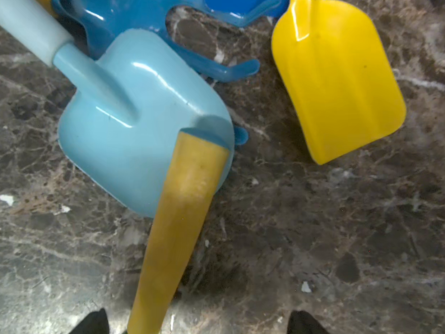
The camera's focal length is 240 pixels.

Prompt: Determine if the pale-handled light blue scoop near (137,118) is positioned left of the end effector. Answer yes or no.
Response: yes

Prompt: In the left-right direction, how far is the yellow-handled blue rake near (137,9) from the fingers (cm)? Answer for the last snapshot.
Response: 3.3 left

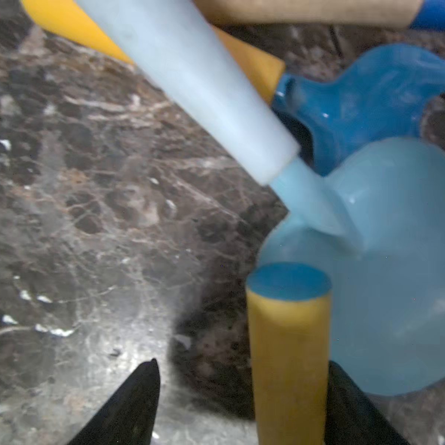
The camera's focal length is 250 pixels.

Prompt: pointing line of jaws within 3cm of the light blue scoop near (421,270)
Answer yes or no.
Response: no

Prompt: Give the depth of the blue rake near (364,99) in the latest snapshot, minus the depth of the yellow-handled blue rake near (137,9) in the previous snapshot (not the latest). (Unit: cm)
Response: -4.0

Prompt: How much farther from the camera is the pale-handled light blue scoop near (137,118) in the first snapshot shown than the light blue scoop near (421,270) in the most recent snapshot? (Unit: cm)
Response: 4.4

